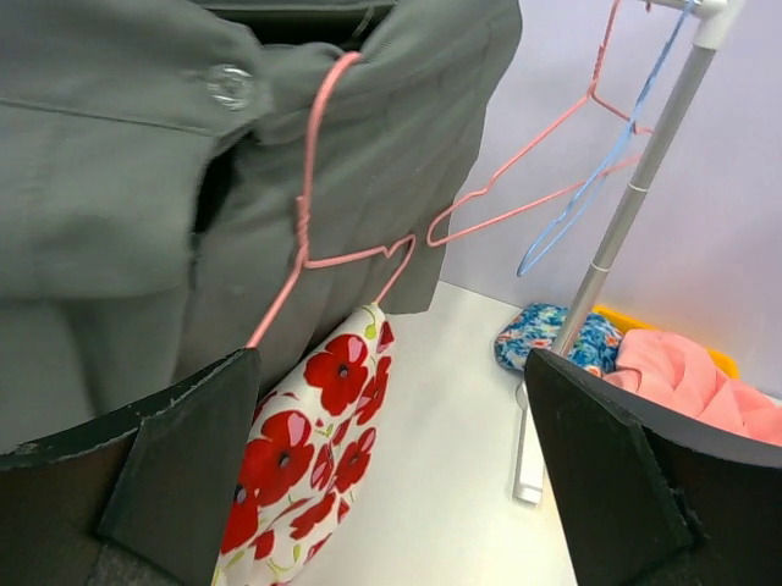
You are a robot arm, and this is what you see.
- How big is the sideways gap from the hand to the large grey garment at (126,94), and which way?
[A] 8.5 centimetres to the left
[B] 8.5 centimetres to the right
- [A]
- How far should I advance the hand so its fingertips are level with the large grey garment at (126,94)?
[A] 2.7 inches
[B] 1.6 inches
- [A]
